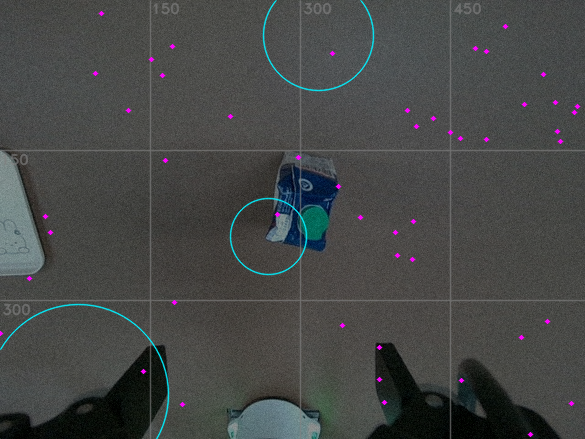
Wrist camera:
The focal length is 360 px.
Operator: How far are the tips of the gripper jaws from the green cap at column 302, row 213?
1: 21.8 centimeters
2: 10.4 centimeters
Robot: 1
